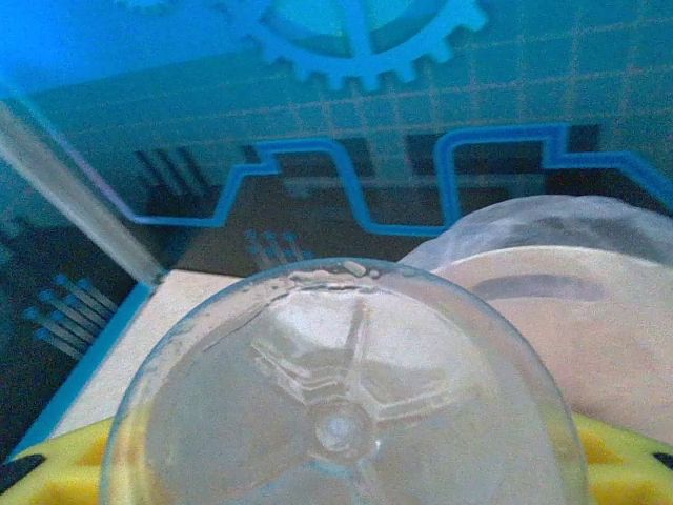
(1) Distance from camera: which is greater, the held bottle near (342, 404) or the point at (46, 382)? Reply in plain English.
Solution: Of the held bottle near (342, 404) and the point at (46, 382), the one farther from the camera is the point at (46, 382).
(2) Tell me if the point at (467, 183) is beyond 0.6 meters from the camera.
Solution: no
